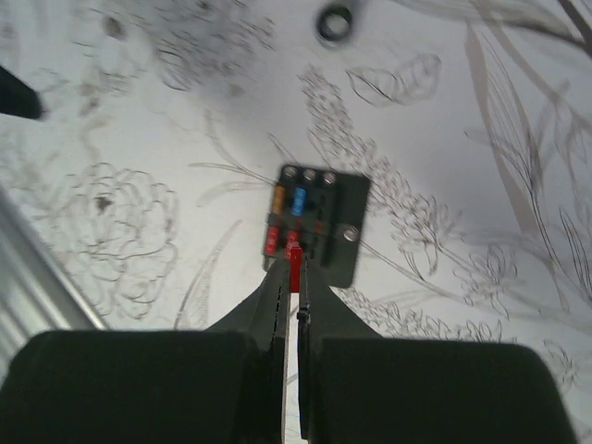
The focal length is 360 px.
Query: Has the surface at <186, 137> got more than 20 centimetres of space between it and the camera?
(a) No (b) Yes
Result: b
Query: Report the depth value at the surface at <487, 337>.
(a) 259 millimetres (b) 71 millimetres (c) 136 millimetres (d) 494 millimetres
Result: a
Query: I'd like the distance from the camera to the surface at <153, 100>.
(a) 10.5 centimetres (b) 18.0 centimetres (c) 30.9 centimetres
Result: c
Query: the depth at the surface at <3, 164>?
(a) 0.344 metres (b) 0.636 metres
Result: a
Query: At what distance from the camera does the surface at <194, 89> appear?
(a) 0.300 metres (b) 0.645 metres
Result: a
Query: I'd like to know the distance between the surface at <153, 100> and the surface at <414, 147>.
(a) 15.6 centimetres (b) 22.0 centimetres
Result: b
